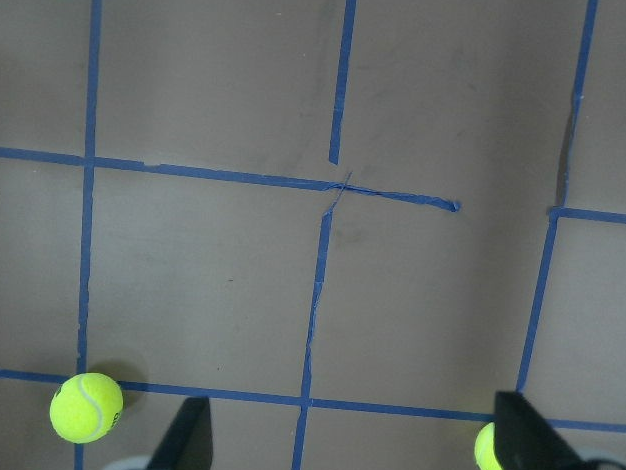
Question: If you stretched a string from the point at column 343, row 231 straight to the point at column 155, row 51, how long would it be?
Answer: It comes to 10.1 inches.

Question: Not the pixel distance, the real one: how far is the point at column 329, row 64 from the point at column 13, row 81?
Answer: Somewhere around 12.2 inches.

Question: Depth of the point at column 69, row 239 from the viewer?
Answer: It's roughly 18.9 inches from the lens.

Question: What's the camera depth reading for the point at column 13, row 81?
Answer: The point at column 13, row 81 sits about 17.9 inches away.

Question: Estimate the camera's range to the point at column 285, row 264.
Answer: The camera is 19.3 inches from the point at column 285, row 264.

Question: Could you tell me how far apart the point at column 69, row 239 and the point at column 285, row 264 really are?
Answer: About 8.8 inches apart.

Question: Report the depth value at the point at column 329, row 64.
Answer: Maybe 18.0 inches.

